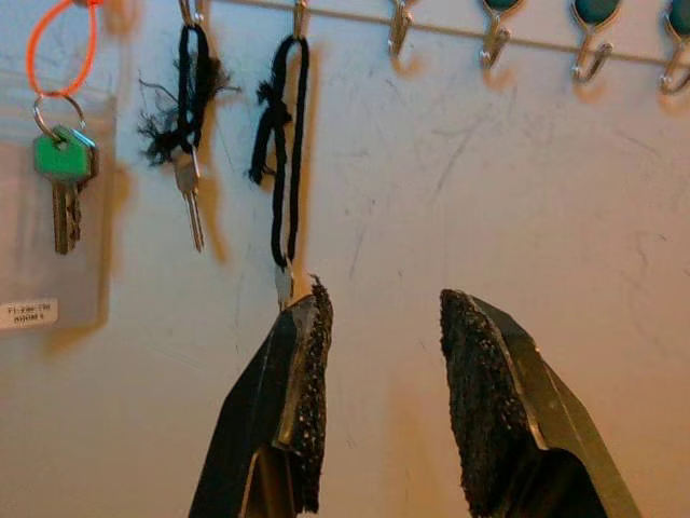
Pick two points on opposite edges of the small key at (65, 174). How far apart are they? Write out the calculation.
Real size ≈ 5.0 cm
Edge pixels: (65, 127), (65, 254)
Apparent size = 254 - 127 = 127 px
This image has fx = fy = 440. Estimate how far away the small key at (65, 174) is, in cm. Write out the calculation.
Distance from the camera = focal length * real size / apparent size = 440 * 5.0 / 127 = 17.3 cm
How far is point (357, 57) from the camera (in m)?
0.19
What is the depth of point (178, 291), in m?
0.19
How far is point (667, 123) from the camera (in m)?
0.20
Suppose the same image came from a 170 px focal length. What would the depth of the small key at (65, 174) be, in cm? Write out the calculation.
Distance from the camera = focal length * real size / apparent size = 170 * 5.0 / 127 = 6.7 cm
